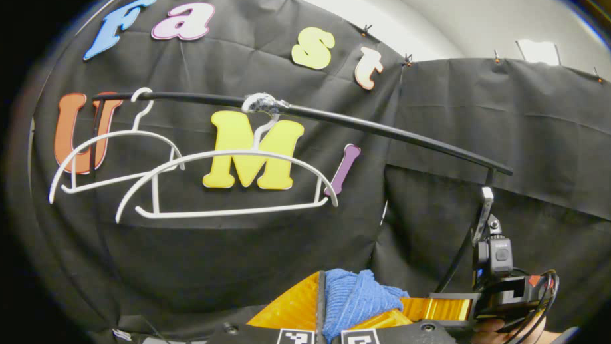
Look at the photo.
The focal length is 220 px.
Q1. As seen in the photo, which lies farther from the camera: point (304, 51) or the blue knitted garment? If it isn't there, say "absent".
A1. point (304, 51)

